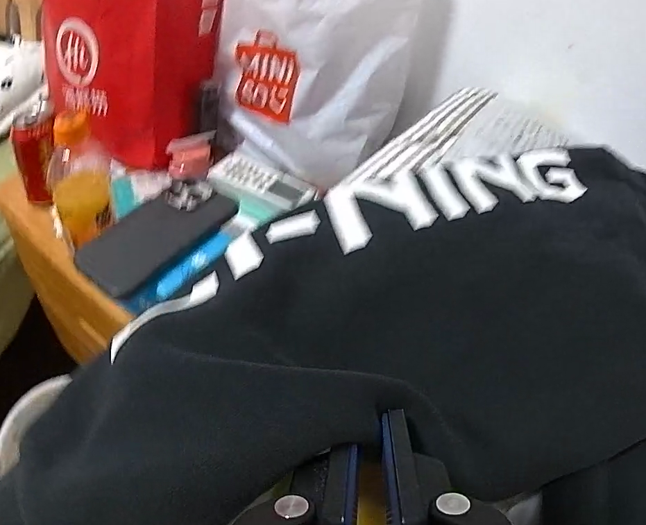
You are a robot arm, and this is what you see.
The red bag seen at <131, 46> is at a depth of 15.1 inches.
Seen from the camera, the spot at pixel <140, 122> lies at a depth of 17.5 inches.
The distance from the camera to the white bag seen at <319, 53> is 15.7 inches.
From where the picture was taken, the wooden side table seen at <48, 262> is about 15.7 inches away.
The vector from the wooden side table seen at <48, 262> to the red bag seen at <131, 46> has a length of 9.7 inches.
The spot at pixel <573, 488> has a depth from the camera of 5.2 inches.
